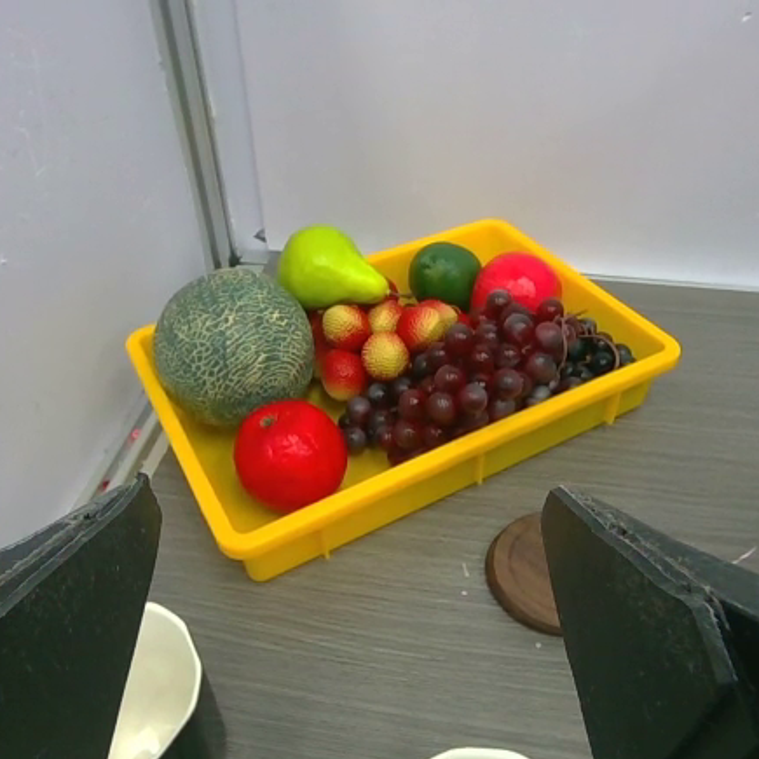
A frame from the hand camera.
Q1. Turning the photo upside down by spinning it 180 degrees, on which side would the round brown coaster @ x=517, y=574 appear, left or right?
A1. Left

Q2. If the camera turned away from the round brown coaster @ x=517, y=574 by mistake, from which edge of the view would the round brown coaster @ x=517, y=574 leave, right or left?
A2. Right

